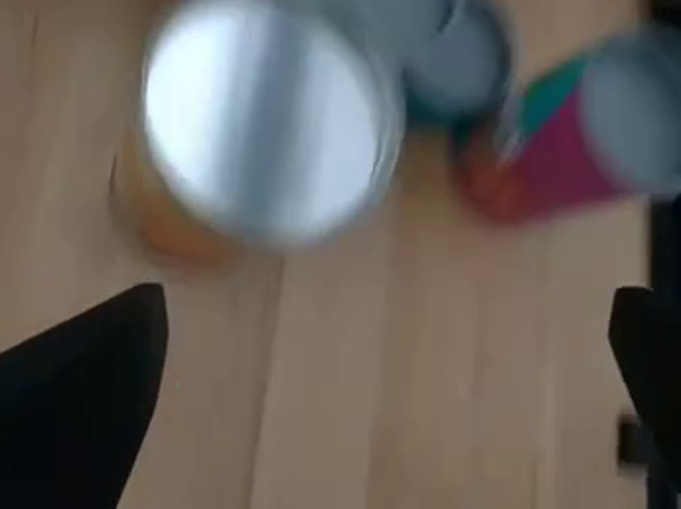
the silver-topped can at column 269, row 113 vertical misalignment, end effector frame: Up: 2 cm.
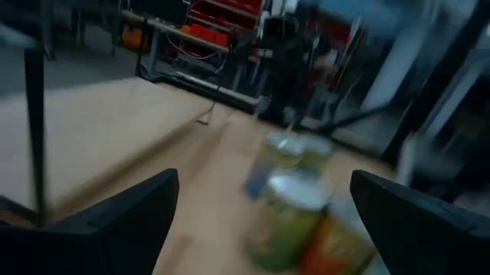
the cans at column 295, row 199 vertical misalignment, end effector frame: Down: 9 cm.
